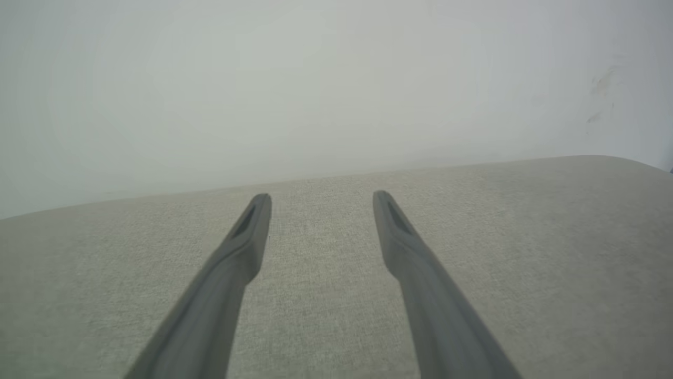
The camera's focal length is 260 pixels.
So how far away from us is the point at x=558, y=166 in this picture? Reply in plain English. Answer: Close to 42.9 centimetres.
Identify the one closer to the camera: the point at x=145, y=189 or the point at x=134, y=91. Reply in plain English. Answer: I'd say the point at x=134, y=91.
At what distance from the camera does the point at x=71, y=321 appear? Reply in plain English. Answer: 17.1 centimetres.
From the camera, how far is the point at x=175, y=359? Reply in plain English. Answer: It's about 5.2 centimetres away.
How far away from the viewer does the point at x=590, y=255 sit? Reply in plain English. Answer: I'd estimate 22.8 centimetres.
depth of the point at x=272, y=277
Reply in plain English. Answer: I'd say 21.0 centimetres.
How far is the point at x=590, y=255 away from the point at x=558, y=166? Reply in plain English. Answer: Estimated: 26.5 centimetres.
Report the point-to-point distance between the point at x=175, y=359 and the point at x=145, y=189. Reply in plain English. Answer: They're about 57.8 centimetres apart.
